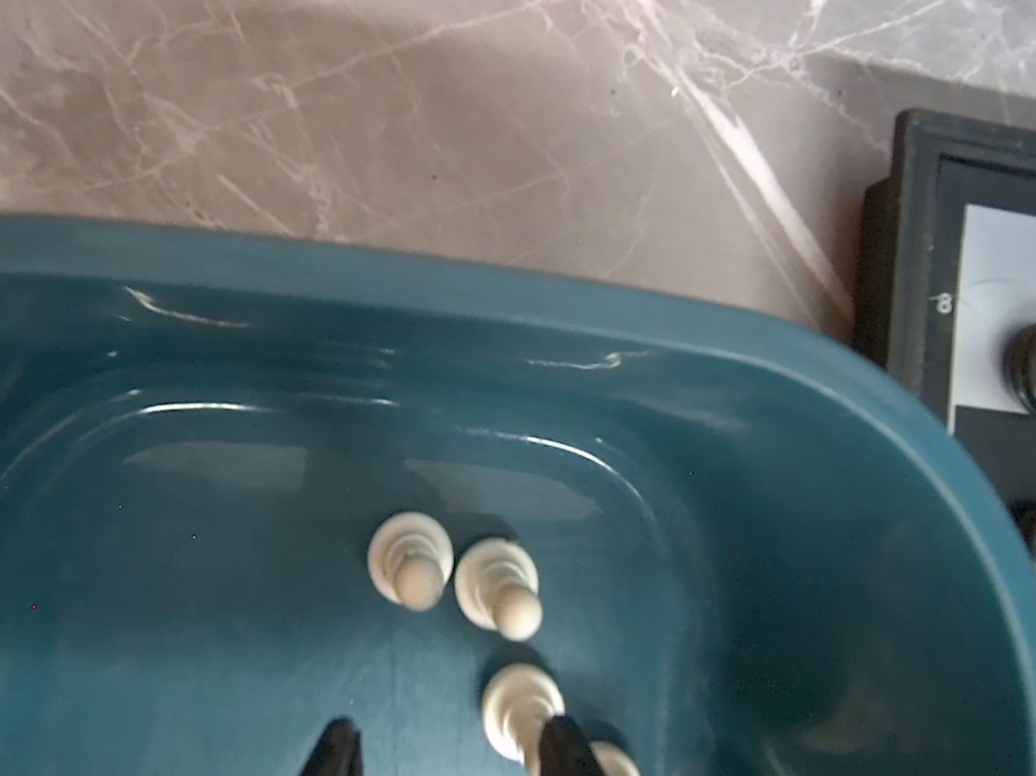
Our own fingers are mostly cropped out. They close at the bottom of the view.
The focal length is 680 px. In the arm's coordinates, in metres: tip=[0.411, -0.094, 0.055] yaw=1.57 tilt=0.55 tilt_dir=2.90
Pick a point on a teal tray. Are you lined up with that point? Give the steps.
Teal tray: at (241, 247)
Going straight down, the gripper lands at: (419, 667)
Gap right in the picture ≈ -0.024 m
Gap up in the picture ≈ 0.061 m
Picture right, in the arm's axes = (cos(yaw), sin(yaw)) = (cos(1.57), sin(1.57)) = (0.001, 1.000)
Picture up, in the arm's axes = (-sin(yaw), cos(yaw)) = (-1.000, 0.001)
Move = gap right × picture right + gap up × picture up = -0.024 × (0.001, 1.000) + 0.061 × (-1.000, 0.001) = (-0.061, -0.024) m
Target = tip + move = (0.411, -0.094) + (-0.061, -0.024) = (0.350, -0.118) m
Distance to move = √((-0.061)² + (-0.024)²) = 0.066 m
Lined up (within 0.02 m)? 0.066 ≥ 0.02, so no
